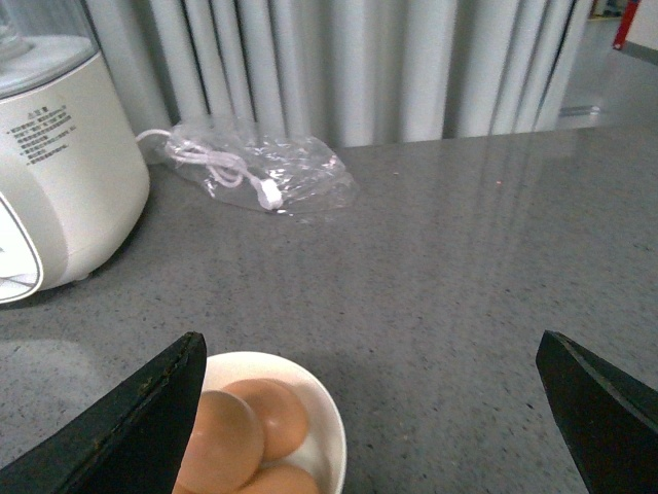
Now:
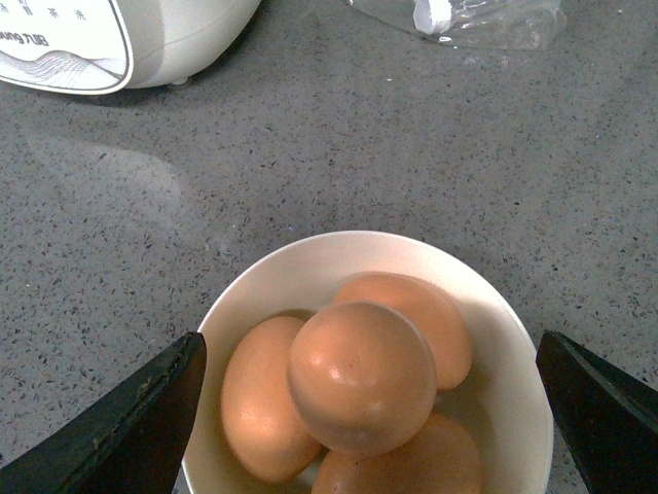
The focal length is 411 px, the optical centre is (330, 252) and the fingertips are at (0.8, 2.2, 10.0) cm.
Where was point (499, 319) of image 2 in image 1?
[318, 396]
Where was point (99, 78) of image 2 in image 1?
[13, 289]
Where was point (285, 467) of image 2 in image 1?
out of view
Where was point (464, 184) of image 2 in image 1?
[304, 308]
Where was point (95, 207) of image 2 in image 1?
[11, 391]
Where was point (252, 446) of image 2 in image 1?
out of view
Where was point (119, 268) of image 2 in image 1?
[36, 435]
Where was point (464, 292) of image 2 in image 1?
[296, 381]
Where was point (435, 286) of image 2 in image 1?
[277, 380]
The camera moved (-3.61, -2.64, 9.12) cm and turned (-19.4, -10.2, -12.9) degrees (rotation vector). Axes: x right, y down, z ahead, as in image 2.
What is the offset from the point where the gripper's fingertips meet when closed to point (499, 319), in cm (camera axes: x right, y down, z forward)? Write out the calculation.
Match in image 1: (318, 396)
Lens distortion: small
With the camera's turn undone = (318, 396) rotated by (19.4, 10.2, 12.9) degrees = (375, 255)
Shift in x = 375 − 499 = -124 px
Pixels from centre = 375 − 330 = 45 px
Depth = (focal length × move right − pixels from centre × move ahead) ÷ shift = (411 × (-3.61) − 45 × 9.12) ÷ (-124) = (-1483.71 − 410.4) ÷ (-124) = -1894.11 ÷ (-124) = 15.3 cm
Right of the camera = (x − centre x) × depth ÷ focal length = (499 − 330) × 15.3 ÷ 411 = 6.3 cm
Down from the camera = (y − centre y) × depth ÷ focal length = (319 − 252) × 15.3 ÷ 411 = 2.5 cm
From the fingertips = (right, down, depth) − fingertips = (6.3, 2.5, 15.3) − (0.8, 2.2, 10.0) = (5.5, 0.3, 5.3) cm
Is that point where the fingertips would close? no
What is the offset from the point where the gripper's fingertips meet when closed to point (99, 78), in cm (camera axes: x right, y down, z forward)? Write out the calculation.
Match in image 1: (13, 289)
Lens distortion: small
With the camera's turn undone = (13, 289) rotated by (19.4, 10.2, 12.9) degrees = (118, 91)
Shift in x = 118 − 99 = 19 px
Pixels from centre = 118 − 330 = -212 px
Depth = (focal length × move right − pixels from centre × move ahead) ÷ shift = (411 × (-3.61) − (-212) × 9.12) ÷ 19 = (-1483.71 − (-1933.44)) ÷ 19 = 449.73 ÷ 19 = 23.7 cm
Right of the camera ≈ -13.5 cm
Down from the camera ≈ -10.1 cm
From the fingertips = (right, down, depth) − fingertips = (-13.5, -10.1, 23.7) − (0.8, 2.2, 10.0) = (-14.3, -12.3, 13.7) cm
Is that point where the fingertips would close? no
